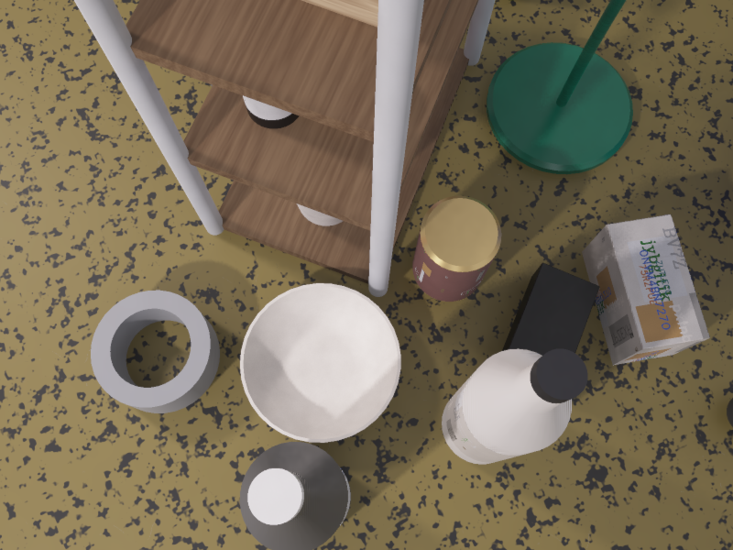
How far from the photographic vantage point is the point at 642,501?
684 millimetres

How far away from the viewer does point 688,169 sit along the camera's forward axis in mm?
789

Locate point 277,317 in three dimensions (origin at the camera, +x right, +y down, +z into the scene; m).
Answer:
(-0.089, 0.042, 0.713)

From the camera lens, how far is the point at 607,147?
0.776 metres

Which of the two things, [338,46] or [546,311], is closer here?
[338,46]

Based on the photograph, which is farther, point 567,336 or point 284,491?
point 567,336

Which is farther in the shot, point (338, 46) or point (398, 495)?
point (398, 495)

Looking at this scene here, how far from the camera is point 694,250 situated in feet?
2.495

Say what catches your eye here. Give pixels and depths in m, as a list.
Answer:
- bottle (288, 495): 0.396 m
- box (552, 312): 0.688 m

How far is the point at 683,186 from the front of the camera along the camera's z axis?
782mm

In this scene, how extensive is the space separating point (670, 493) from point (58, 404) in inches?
23.70

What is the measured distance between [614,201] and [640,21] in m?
0.236

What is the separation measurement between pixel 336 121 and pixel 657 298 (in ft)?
1.239

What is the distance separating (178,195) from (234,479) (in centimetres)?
30.5

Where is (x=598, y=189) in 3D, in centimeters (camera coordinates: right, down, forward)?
(25.3, -9.3, 78.1)

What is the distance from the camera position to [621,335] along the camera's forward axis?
2.256 ft

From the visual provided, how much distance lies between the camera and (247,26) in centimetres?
45.9

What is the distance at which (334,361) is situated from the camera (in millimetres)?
718
